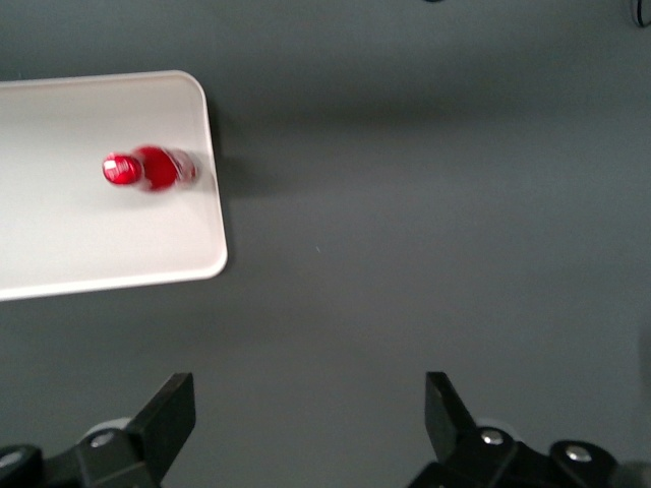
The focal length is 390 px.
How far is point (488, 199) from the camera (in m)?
0.553
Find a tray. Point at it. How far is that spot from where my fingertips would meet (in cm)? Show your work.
Where the fingertips would meet: at (305, 379), depth ≈ 15.5 cm
Tray: at (61, 234), depth ≈ 48.9 cm
Ahead = object depth − fingertip depth = 48.9 − 15.5 = 33.4 cm
Right of the fingertips ≈ -32.8 cm
Down from the fingertips ≈ -6.6 cm
Straight-line distance = √(ahead² + right² + down²) = √(33.4² + (-32.8)² + (-6.6)²) = 47.3 cm
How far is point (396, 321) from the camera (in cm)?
56.5
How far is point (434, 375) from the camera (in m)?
0.129
